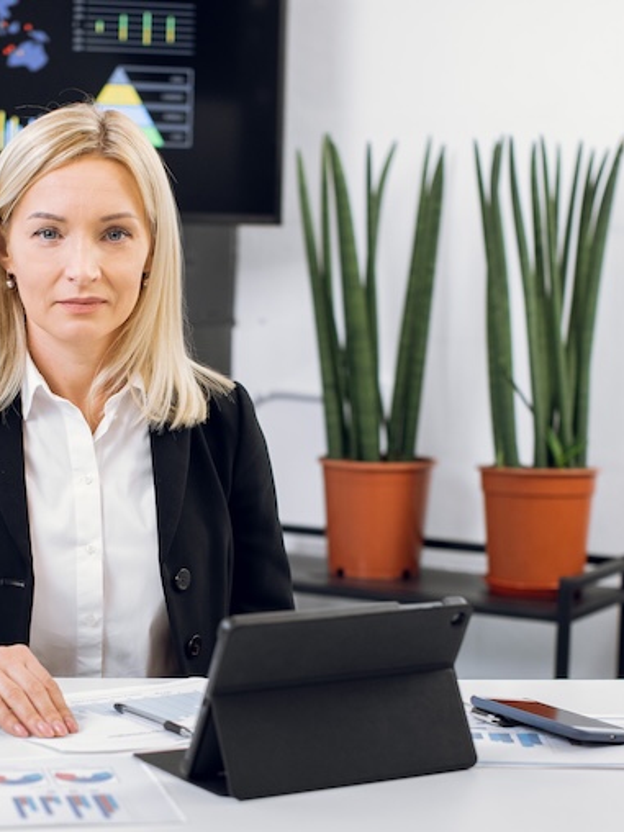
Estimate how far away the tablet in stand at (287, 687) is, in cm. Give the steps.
Opposite edges: (141, 756), (470, 731)
Physical size parallel to the image plane ≈ 30.9 cm
Size in pixels = √((470 − 141)² + (756 − 731)²) = 330 px
Focal length ≈ 1590 px
Distance from the camera = focal length × physical size ÷ size in pixels = 1590 × 30.9 ÷ 330 = 148.9 cm
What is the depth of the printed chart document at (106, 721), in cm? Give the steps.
Opposite edges: (30, 739), (194, 725)
Physical size parallel to the image plane ≈ 17.7 cm
Size in pixels = √((194 − 30)² + (739 − 725)²) = 165 px
Distance from the camera = focal length × physical size ÷ size in pixels = 1590 × 17.7 ÷ 165 = 170.6 cm
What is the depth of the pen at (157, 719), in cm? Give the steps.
Opposite edges: (112, 704), (191, 734)
Physical size parallel to the image plane ≈ 8.8 cm
Size in pixels = √((191 − 112)² + (734 − 704)²) = 85 px
Distance from the camera = focal length × physical size ÷ size in pixels = 1590 × 8.8 ÷ 85 = 164.6 cm
